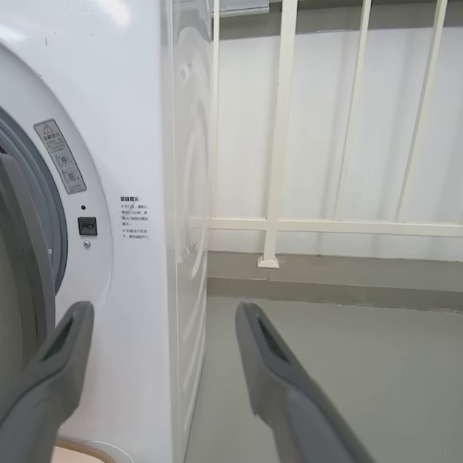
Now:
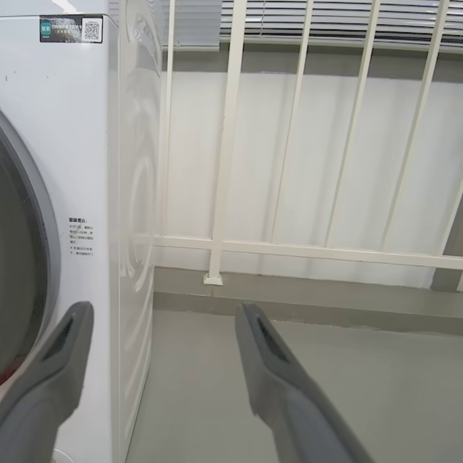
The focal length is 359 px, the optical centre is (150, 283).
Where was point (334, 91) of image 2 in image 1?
[403, 46]
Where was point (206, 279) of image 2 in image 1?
[261, 262]
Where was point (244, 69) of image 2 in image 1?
[299, 30]
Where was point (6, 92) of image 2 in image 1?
[45, 59]
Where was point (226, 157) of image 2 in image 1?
[280, 129]
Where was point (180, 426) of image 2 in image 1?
[241, 420]
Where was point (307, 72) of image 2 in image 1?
[372, 27]
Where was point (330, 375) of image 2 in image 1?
[407, 365]
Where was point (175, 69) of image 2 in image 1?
[222, 37]
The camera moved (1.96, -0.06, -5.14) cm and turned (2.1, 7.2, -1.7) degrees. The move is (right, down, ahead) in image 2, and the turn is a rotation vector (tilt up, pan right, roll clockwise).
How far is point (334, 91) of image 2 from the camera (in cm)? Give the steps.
Same point in image 1: (403, 46)
Lens distortion: too large to triangulate
Estimated depth ~ 127.8 cm
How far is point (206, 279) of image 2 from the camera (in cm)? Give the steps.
Same point in image 1: (261, 262)
Lens distortion: small
Corrected for the turn = (261, 262) rotated by (-2.1, -7.2, 1.7) degrees = (213, 278)
Parallax in x = 213 - 206 = 7 px, too small to triangulate
Estimated depth ~ 144.0 cm
